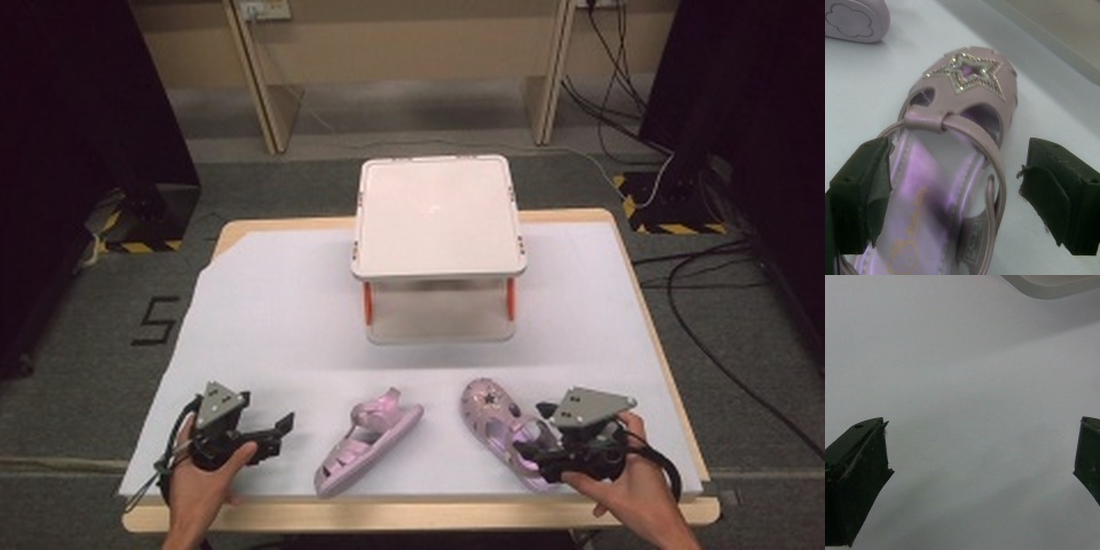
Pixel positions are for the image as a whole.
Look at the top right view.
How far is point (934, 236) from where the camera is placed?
97 millimetres

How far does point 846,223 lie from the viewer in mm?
65

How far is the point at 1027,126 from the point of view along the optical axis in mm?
197

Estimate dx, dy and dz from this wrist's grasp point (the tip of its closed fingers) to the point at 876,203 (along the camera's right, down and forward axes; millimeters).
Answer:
(-23, 12, -36)

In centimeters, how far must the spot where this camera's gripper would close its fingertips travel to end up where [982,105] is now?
4.0

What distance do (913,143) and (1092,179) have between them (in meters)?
0.07

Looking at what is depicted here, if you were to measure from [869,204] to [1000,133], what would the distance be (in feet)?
0.33

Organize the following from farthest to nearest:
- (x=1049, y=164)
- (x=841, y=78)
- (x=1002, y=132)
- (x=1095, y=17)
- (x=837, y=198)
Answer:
(x=1095, y=17) > (x=841, y=78) > (x=1002, y=132) > (x=1049, y=164) > (x=837, y=198)

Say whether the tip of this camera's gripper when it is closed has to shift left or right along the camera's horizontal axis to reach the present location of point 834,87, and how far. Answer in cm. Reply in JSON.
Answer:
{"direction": "left", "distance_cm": 9.7}

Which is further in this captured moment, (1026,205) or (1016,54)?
(1016,54)

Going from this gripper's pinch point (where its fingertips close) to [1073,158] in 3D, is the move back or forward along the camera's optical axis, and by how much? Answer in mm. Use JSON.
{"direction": "back", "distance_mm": 28}

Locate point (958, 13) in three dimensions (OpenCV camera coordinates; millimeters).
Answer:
(-5, -128, 256)

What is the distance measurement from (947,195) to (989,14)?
0.22 metres

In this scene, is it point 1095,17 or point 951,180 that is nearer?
point 951,180

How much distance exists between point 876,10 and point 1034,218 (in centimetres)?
18.5

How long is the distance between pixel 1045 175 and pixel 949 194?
0.04 meters

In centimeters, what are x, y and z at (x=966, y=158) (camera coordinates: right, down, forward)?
(0.1, 0.9, 10.4)

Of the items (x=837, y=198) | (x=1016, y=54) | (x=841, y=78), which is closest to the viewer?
(x=837, y=198)

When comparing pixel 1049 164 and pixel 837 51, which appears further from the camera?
pixel 837 51

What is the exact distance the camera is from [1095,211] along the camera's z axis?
0.242ft

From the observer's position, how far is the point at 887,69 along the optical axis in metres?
0.20

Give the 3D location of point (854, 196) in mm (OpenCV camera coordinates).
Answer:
(-29, 16, 64)

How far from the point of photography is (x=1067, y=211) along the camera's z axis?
7.8 centimetres

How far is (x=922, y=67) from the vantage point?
0.694 feet

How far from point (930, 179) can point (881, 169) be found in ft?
0.09

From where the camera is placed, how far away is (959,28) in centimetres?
24.5

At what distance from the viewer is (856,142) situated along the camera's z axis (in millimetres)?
167
